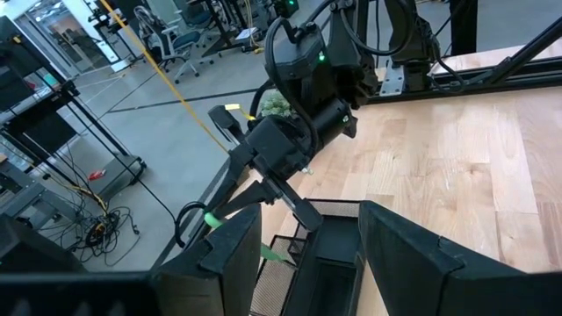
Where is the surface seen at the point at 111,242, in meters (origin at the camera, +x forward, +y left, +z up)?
(2.165, 1.322, -0.628)

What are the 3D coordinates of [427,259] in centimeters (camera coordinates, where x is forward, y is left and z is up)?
(6.3, -3.2, -2.2)

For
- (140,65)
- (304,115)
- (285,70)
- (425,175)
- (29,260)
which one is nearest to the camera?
(285,70)

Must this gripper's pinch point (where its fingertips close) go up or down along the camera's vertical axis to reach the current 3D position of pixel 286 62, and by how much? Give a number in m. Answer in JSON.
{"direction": "up", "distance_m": 0.116}

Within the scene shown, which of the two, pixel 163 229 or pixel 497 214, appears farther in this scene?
pixel 163 229

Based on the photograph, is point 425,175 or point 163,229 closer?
point 425,175

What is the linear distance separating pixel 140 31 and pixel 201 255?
5.698 meters

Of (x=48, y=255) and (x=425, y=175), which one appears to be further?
(x=48, y=255)

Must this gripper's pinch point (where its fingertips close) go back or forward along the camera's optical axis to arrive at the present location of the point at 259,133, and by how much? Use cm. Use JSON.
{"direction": "forward", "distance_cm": 16.3}

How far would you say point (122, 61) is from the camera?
619.5cm

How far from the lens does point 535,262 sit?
342 millimetres

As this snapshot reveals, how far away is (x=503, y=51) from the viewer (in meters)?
0.661

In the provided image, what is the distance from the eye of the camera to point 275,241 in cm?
39.2

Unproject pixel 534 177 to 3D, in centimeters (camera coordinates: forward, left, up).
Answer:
(42.0, -37.4, -2.5)

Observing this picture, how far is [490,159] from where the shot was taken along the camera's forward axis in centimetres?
47.0

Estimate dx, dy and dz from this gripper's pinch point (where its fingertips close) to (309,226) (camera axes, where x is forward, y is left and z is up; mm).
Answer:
(194, -18, -50)

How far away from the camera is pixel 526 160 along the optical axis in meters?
0.444

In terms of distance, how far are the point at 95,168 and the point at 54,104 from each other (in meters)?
1.078

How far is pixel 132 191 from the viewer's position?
8.551ft

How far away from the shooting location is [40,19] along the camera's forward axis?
489.3 centimetres

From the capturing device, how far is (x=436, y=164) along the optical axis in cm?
50.3

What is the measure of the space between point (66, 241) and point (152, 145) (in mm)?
1251

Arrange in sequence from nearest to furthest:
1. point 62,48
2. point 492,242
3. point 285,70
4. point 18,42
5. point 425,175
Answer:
point 285,70, point 492,242, point 425,175, point 18,42, point 62,48

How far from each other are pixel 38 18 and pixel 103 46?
1.082m

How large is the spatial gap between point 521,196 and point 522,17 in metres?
2.643

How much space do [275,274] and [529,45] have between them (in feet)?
1.969

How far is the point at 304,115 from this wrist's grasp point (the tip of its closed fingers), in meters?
0.212
